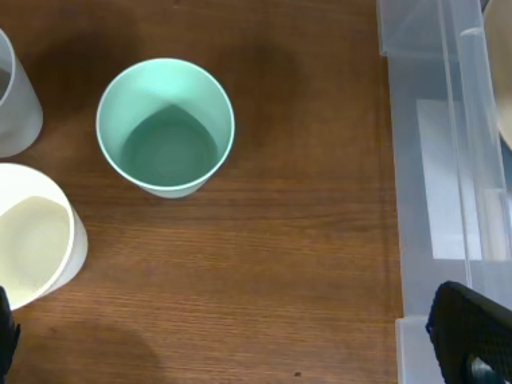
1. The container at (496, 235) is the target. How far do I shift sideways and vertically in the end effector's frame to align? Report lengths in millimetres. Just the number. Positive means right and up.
121, -45
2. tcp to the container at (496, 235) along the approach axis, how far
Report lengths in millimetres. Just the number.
87
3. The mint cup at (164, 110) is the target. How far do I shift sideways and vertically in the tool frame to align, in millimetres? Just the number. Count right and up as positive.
-44, -36
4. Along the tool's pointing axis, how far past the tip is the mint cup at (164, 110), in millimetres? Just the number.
220
